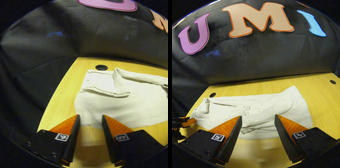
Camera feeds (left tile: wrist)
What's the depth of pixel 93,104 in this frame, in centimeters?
15.2 cm
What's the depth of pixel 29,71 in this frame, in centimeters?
31.0 cm
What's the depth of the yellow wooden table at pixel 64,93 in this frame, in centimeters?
21.2 cm
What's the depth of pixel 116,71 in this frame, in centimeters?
21.4 cm
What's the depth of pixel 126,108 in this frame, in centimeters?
12.8 cm
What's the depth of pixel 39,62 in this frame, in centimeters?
31.2 cm
